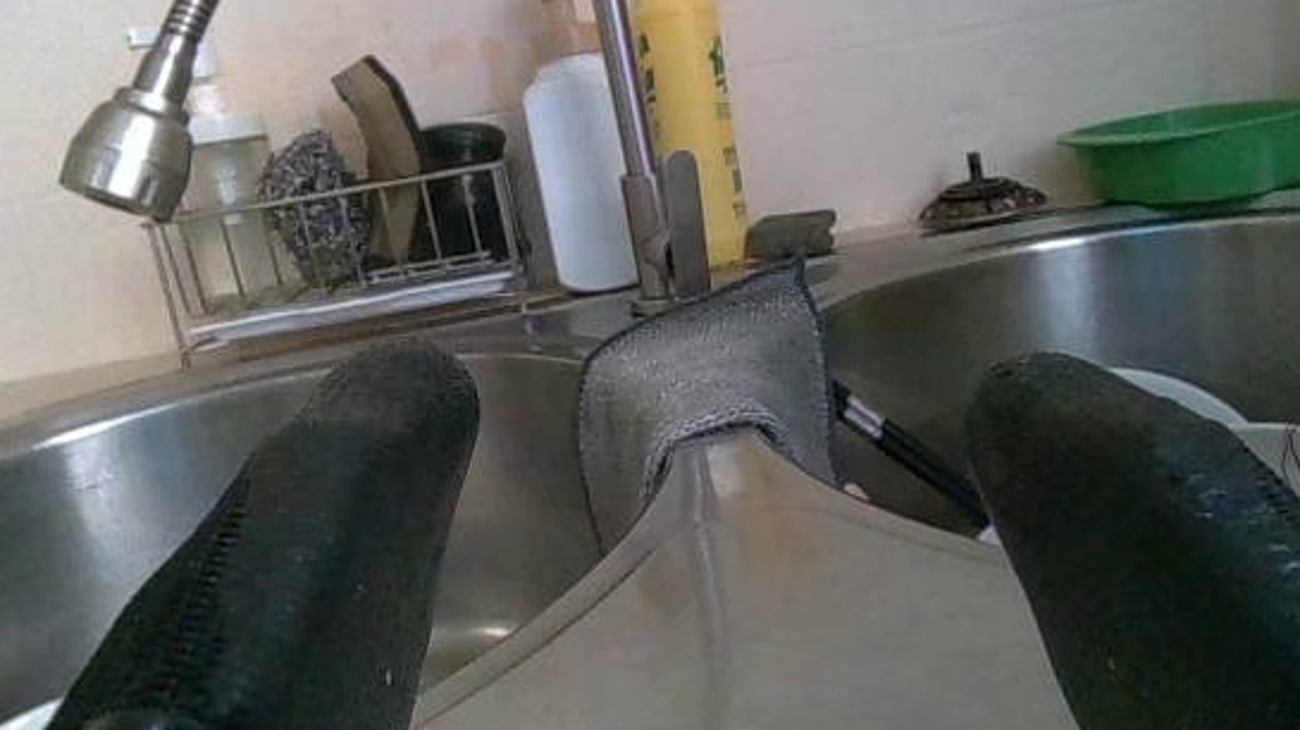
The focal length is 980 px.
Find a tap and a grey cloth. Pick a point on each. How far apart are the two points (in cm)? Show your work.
Tap: pixel (127, 153), depth ≈ 33.7 cm
Grey cloth: pixel (733, 356), depth ≈ 40.9 cm
Gap across the image ≈ 22.9 cm
Depth gap = 40.9 − 33.7 = 7.2 cm
Straight-line distance = √(gap across the image² + depth gap²) = √(22.9² + 7.2²) = 24.0 cm
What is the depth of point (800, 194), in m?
0.614
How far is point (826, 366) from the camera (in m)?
0.461
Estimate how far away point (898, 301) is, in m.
0.504
